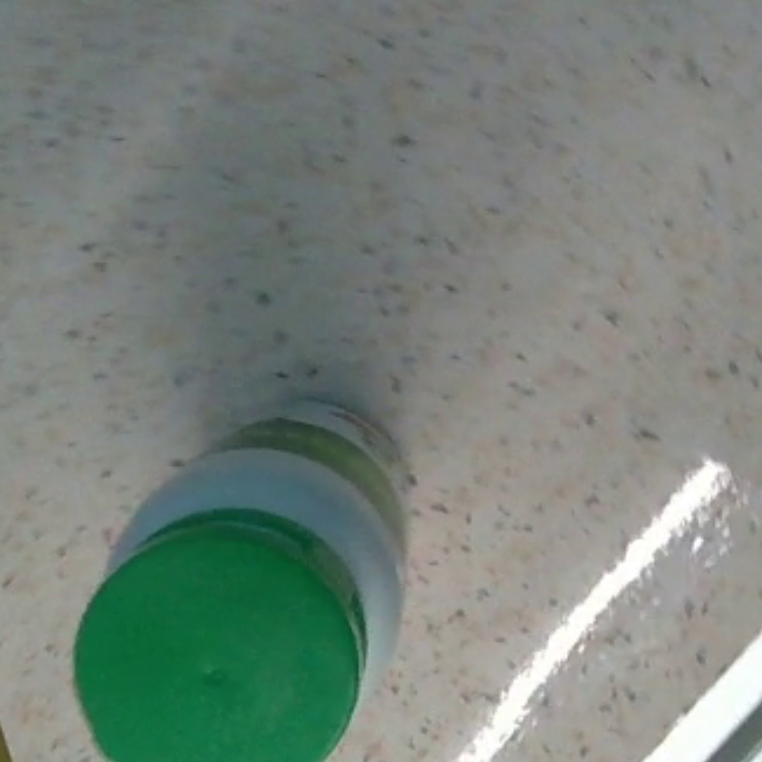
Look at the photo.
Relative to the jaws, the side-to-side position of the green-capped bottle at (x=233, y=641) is 31 mm left.
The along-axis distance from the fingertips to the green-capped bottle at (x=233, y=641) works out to 29 mm.
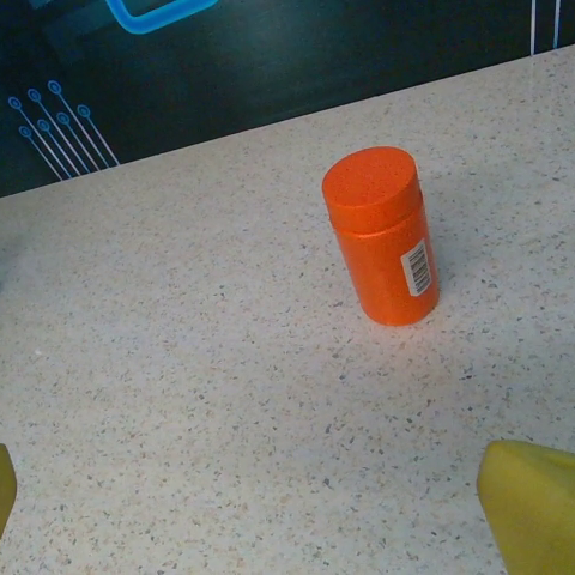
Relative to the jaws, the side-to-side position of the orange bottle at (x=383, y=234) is 76 mm right.
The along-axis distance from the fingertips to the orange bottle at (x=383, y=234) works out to 171 mm.
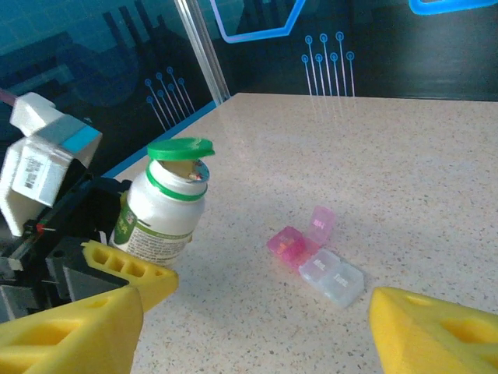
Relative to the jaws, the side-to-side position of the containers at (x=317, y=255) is 70 mm right.
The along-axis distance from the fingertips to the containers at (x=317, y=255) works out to 194 mm.
